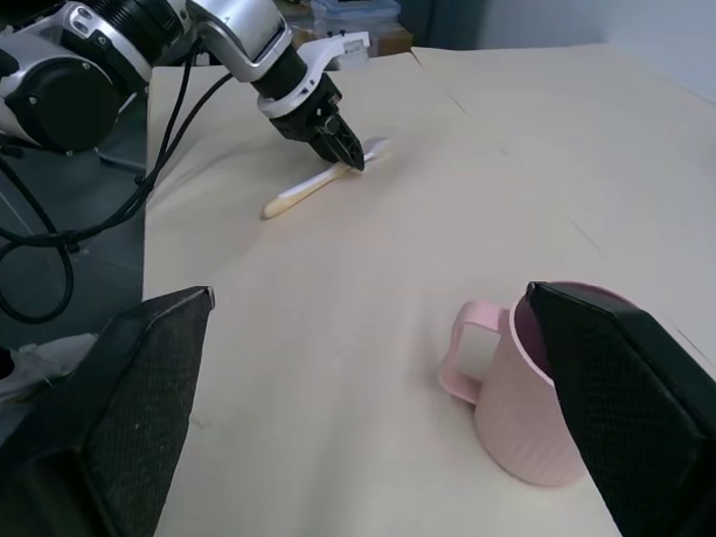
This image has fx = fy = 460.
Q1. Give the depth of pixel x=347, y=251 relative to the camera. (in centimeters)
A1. 40.0

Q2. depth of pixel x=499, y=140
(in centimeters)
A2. 56.3

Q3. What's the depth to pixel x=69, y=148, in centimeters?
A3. 29.7

